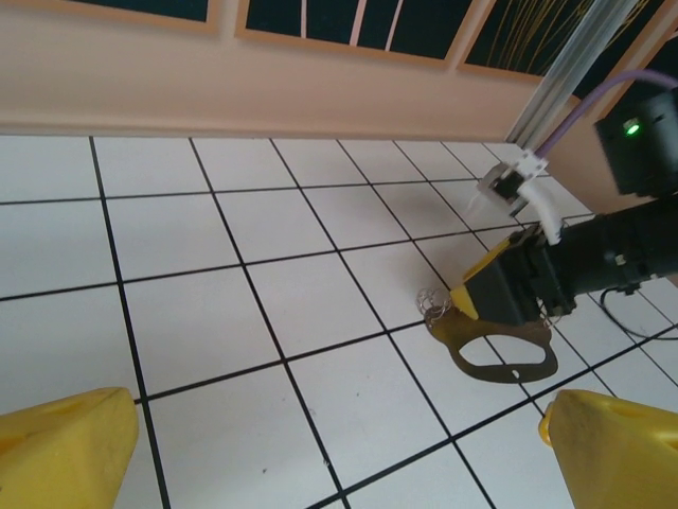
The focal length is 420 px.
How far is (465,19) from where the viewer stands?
585mm

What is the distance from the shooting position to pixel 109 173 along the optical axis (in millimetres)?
401

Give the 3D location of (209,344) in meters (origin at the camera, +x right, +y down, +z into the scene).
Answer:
(-0.095, 0.065, 0.311)

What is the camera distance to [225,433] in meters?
0.271

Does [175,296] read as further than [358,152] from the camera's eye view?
No

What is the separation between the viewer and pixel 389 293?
0.406 m

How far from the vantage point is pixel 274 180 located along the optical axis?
1.552 feet

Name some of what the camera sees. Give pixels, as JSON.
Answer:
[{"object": "keyring", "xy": [459, 341]}]

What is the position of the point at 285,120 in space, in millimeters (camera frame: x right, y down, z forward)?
(-71, -187, 575)

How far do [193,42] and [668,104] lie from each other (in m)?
0.434

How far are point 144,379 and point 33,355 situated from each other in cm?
7.0

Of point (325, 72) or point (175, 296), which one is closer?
point (175, 296)

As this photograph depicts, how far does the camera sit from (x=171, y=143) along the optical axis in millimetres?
461

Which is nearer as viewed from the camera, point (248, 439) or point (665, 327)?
point (248, 439)

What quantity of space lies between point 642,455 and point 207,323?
296 mm

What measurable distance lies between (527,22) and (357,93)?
29.5cm

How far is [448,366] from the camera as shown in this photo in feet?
1.202

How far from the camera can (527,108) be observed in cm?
78.9
